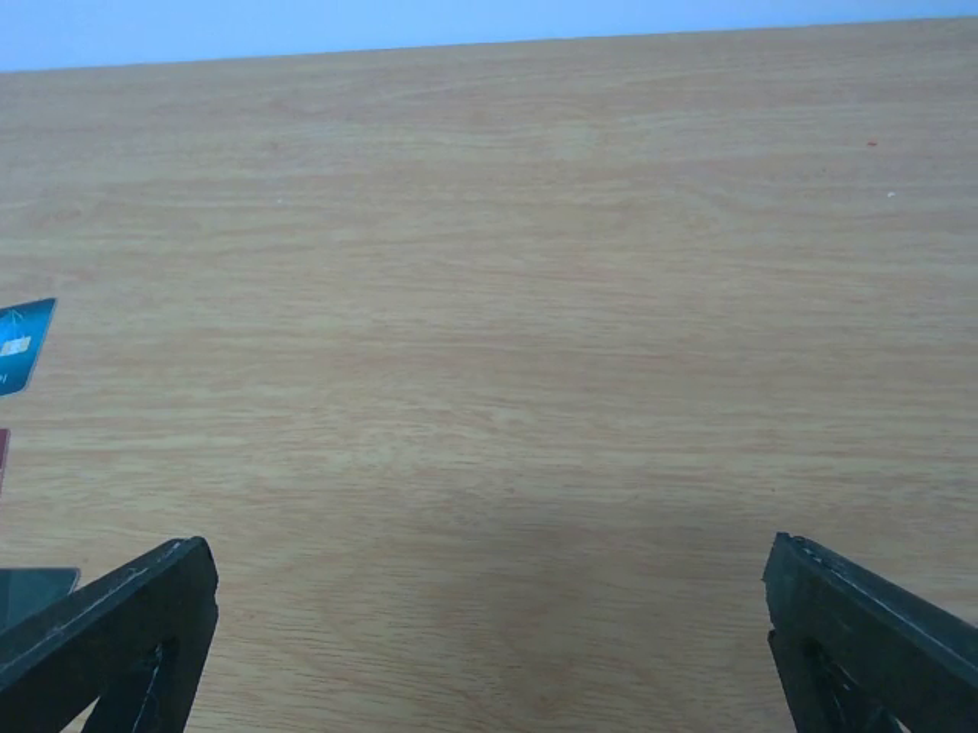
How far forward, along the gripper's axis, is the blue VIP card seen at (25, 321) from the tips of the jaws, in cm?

Approx. 15.8cm

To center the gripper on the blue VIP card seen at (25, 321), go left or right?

Left

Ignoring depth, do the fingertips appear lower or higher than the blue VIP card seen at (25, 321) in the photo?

Lower

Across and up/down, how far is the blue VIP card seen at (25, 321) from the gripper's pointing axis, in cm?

Left: 19.4cm, down: 2.1cm

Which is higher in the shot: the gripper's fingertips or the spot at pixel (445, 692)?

The gripper's fingertips

